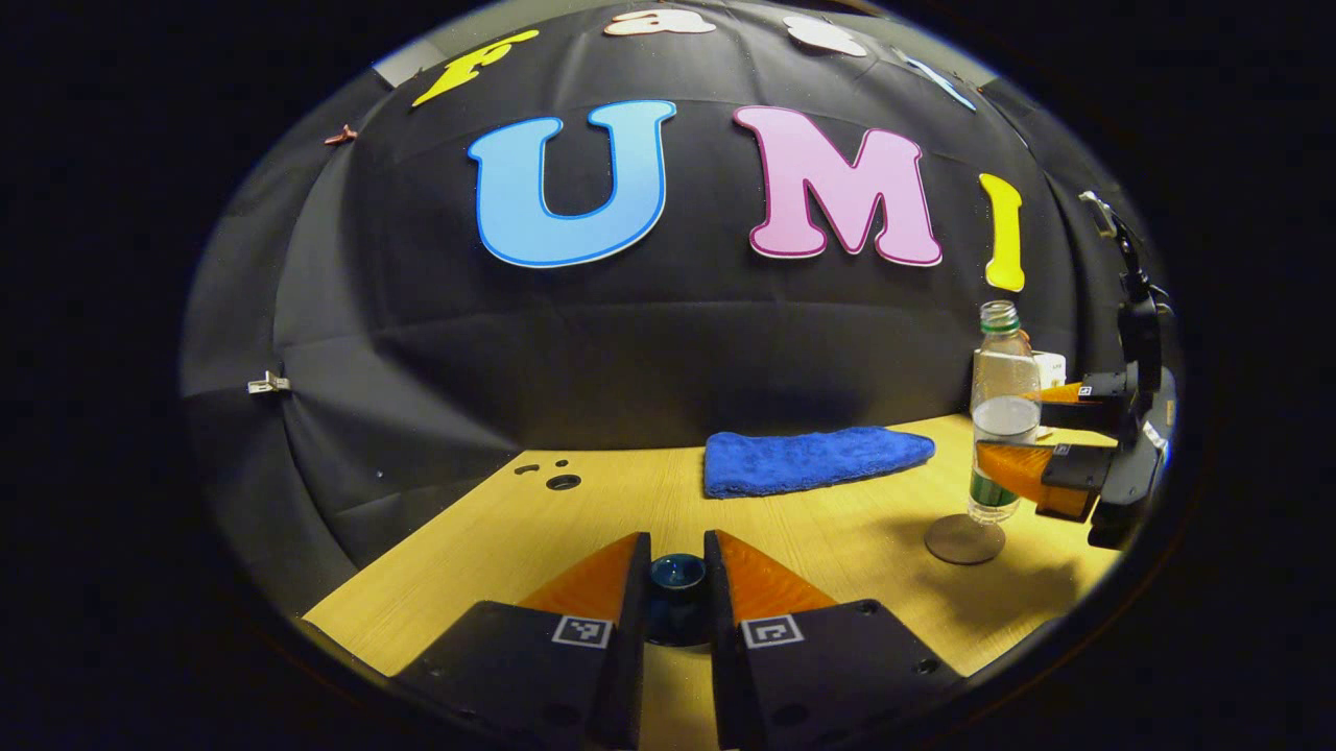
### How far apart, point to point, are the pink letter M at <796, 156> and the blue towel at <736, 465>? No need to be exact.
527mm

